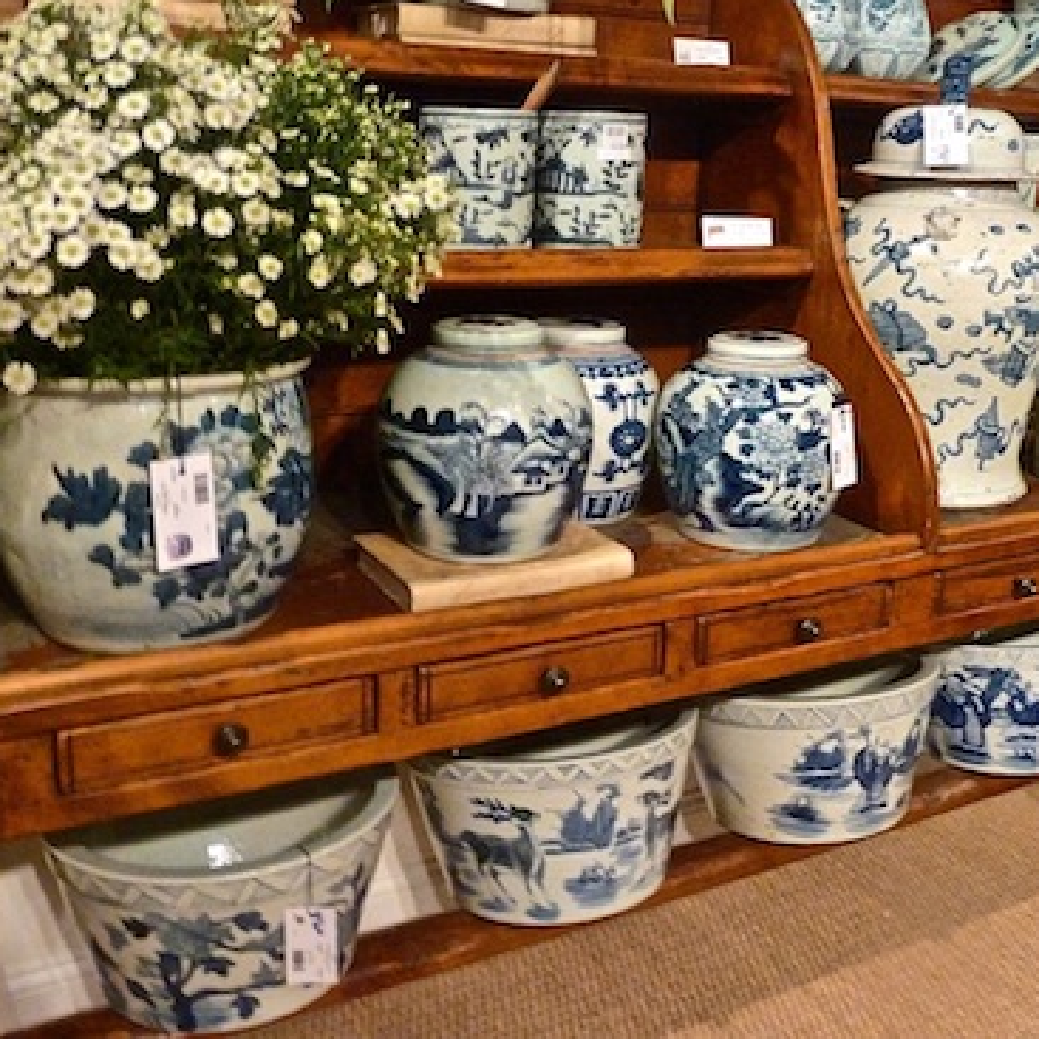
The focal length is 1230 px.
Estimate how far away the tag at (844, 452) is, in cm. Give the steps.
Edges: (841, 402), (846, 489)
Actual size ≈ 11.0 cm
Apparent size = √((846 - 841)² + (489 - 402)²) = 87 px
Distance from the camera = focal length · actual size / apparent size = 1230 · 11.0 / 87 = 155.5 cm
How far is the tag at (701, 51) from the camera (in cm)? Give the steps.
Edges: (672, 51), (730, 53)
Actual size ≈ 8.0 cm
Apparent size = √((730 - 672)² + (53 - 51)²) = 58 px
Distance from the camera = focal length · actual size / apparent size = 1230 · 8.0 / 58 = 169.7 cm
